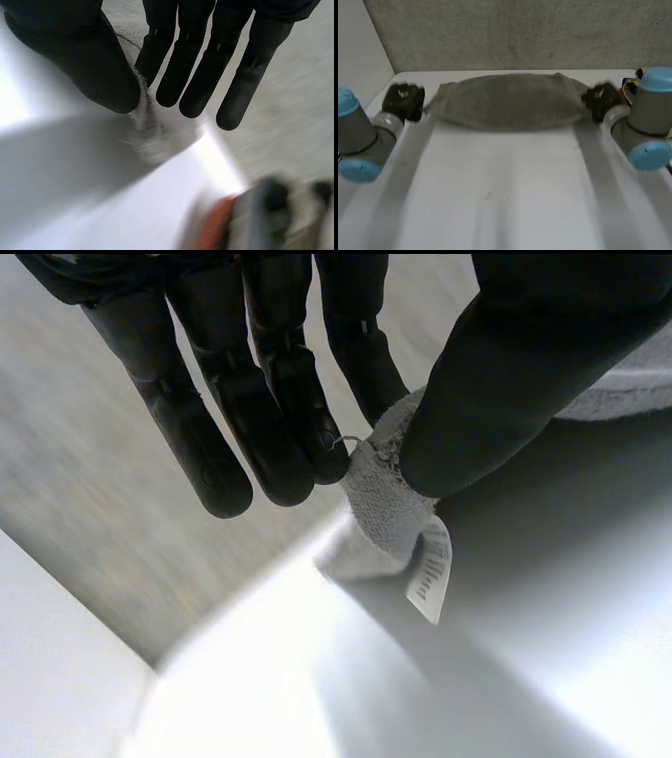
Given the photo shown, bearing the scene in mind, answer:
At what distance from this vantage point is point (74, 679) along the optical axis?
443 millimetres

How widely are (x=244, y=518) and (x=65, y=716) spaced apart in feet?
0.971

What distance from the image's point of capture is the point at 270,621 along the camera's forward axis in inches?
18.16

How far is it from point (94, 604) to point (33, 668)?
5.52 inches

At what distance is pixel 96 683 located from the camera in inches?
18.12

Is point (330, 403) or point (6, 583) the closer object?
point (6, 583)

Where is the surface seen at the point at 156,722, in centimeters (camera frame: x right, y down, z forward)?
(-19.5, 23.2, 44.4)

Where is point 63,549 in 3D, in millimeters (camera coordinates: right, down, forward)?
(-355, 51, 530)

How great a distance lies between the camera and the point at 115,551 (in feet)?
1.792

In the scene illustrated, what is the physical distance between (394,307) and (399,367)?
0.272 ft

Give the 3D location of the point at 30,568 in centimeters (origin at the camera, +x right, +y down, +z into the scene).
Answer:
(-37.3, 7.2, 49.6)

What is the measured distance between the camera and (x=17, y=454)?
19.74 inches

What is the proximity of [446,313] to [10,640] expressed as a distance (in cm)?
67.5

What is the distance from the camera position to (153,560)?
0.560 meters

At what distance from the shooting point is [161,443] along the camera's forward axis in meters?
0.539

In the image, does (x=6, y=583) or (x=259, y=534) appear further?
(x=259, y=534)

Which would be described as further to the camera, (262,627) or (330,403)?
(330,403)

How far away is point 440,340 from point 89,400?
0.488 meters

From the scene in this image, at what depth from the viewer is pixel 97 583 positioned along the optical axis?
0.548 meters

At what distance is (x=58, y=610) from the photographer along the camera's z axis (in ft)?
1.607

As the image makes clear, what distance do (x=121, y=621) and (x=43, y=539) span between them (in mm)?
146
